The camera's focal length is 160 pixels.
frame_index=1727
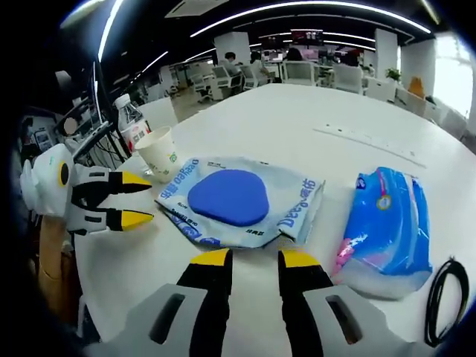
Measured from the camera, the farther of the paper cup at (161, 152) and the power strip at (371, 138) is the power strip.
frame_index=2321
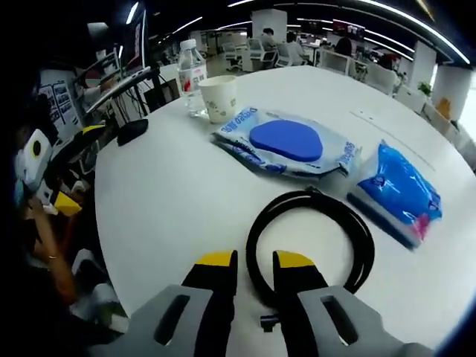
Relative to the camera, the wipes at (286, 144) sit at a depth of 0.209 m.
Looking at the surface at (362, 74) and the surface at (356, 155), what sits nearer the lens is the surface at (356, 155).
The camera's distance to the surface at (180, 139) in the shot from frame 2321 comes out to 0.272 m.
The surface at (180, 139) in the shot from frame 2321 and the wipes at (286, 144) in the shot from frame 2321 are 0.194 m apart.
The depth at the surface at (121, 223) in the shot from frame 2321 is 0.162 m.
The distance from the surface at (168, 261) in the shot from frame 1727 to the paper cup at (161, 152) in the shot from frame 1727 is 0.167 m.
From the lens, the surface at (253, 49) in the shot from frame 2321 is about 2.417 m away.
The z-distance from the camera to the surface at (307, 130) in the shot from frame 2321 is 0.224 m.
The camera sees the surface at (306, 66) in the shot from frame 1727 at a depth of 1.771 m.
